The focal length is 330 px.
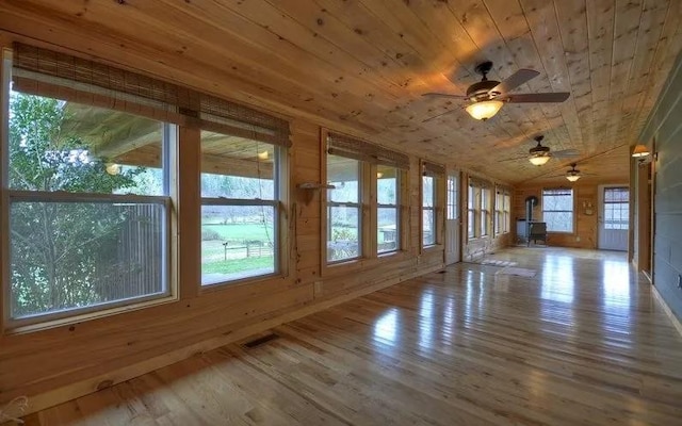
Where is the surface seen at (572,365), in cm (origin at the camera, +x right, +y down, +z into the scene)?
(164, 108, 231)

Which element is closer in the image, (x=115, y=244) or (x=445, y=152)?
(x=115, y=244)

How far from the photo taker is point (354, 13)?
203 centimetres

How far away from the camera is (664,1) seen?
2.28m

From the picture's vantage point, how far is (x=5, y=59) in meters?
1.76

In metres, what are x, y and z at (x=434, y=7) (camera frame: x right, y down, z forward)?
(0.59, -1.29, 2.06)

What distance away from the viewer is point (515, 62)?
2.81m

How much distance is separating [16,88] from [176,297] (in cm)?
157

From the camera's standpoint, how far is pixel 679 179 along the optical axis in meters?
3.08

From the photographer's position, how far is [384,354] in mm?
2549

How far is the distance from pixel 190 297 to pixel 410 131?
131 inches

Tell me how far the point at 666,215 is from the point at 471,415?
3.60 m

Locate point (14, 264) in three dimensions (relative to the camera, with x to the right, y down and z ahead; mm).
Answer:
(-1874, 297, 1878)

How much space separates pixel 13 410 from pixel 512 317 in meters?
3.89

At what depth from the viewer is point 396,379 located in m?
2.16

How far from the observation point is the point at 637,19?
245 cm

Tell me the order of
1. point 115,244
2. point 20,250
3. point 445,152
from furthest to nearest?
point 445,152
point 115,244
point 20,250

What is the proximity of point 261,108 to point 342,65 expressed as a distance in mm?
876

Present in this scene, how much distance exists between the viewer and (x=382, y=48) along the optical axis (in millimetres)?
2412

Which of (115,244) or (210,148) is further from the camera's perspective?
(210,148)

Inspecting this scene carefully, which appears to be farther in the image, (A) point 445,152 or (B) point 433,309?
(A) point 445,152

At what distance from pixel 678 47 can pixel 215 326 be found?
4808mm

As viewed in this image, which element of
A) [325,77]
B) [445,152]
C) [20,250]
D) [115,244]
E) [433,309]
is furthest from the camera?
[445,152]
